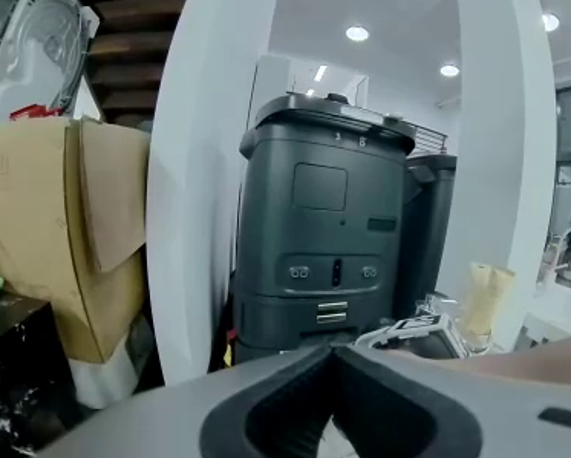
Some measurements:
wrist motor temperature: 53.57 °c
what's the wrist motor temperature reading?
53.57 °c

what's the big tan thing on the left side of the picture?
a cardboard box

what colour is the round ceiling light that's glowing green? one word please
white

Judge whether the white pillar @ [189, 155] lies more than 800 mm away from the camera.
no

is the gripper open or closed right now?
looks open

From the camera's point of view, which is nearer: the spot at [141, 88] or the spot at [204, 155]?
the spot at [204, 155]

